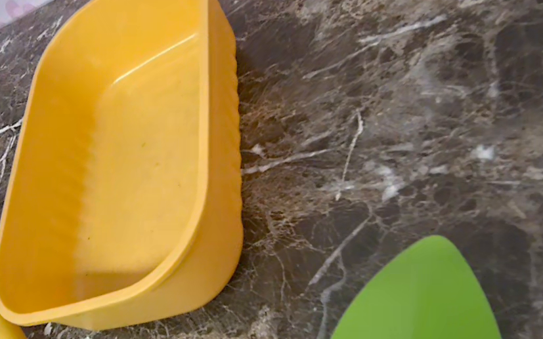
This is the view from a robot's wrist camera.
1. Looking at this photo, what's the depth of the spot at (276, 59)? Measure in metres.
0.327 metres
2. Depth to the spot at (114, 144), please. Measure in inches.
13.8 inches
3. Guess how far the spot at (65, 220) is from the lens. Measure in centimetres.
30.6 centimetres
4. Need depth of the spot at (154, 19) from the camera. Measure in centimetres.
35.7 centimetres
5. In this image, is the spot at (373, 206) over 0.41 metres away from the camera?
No
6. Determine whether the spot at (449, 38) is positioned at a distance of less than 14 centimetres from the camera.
No
